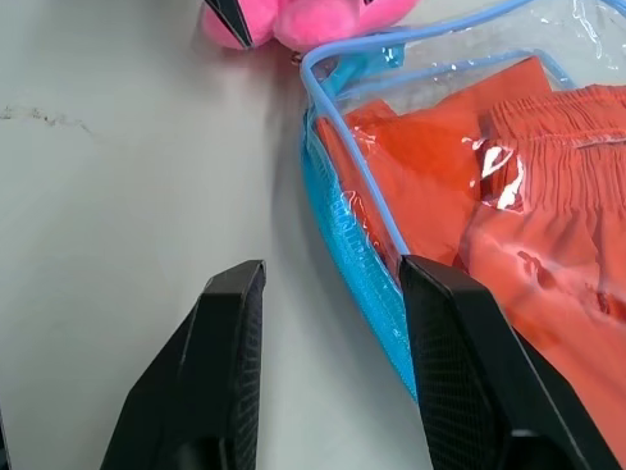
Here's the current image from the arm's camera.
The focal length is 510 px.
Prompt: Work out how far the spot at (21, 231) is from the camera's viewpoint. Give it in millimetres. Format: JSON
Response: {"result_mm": 175}

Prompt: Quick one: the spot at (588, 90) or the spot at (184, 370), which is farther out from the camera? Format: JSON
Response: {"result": "spot at (588, 90)"}

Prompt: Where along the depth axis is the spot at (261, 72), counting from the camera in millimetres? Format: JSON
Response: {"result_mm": 233}

